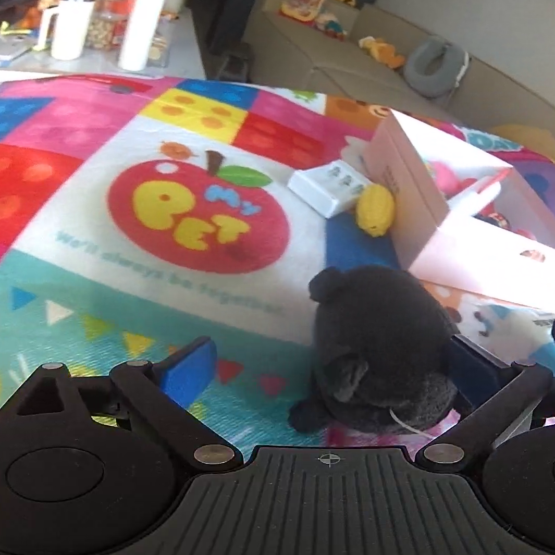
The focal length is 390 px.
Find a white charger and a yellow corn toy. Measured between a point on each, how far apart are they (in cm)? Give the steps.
White charger: pixel (332, 186), depth: about 33.5 cm
Yellow corn toy: pixel (373, 210), depth: about 31.7 cm
Offset across the image: about 4.0 cm
Depth offset = 33.5 - 31.7 = 1.8 cm
Total distance = sqrt(offset across the image^2 + depth offset^2) = sqrt(4.0^2 + 1.8^2) = 4.4 cm
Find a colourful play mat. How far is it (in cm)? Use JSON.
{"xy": [66, 214], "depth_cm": 20.2}
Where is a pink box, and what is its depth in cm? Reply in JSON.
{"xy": [483, 257], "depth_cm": 29.9}
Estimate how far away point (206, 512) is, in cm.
4.5
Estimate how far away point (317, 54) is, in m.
1.439
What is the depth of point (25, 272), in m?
0.162
